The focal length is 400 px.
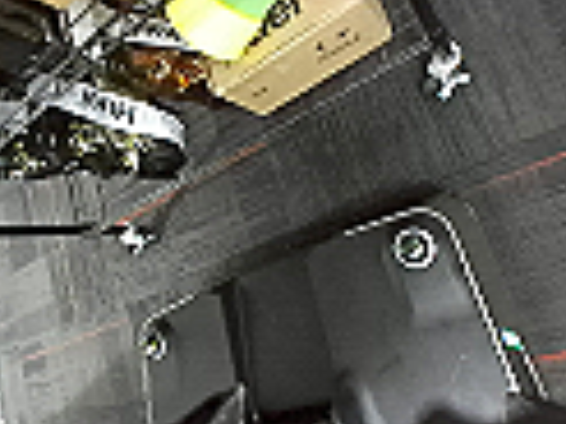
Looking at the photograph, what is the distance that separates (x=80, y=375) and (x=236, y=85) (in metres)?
1.19

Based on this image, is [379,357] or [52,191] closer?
[379,357]

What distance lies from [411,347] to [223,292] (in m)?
0.36

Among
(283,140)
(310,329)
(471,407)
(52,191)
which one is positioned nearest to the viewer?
(471,407)

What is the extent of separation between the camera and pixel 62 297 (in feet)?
4.67

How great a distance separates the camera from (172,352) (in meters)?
0.78

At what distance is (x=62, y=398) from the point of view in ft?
4.61

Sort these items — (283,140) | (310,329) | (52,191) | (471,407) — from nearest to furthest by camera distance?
(471,407) < (310,329) < (283,140) < (52,191)

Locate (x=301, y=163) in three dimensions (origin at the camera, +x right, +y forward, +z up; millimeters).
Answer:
(45, 963, 116)

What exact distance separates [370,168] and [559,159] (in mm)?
356

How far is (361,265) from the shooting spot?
58.9 centimetres

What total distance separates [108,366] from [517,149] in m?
1.28

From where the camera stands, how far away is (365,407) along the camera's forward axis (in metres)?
0.55

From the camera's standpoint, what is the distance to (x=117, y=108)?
0.74 meters

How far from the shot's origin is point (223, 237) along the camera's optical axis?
1075 millimetres

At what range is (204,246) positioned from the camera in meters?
1.11

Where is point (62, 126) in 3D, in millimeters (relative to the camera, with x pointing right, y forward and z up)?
(-370, 702, 143)

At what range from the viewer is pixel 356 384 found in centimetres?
56.4

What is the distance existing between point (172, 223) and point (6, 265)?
873mm

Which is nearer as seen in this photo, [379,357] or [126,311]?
[379,357]

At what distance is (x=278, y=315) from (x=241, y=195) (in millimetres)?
425

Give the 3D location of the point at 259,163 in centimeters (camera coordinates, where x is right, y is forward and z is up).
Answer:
(-5.6, 102.4, 12.2)
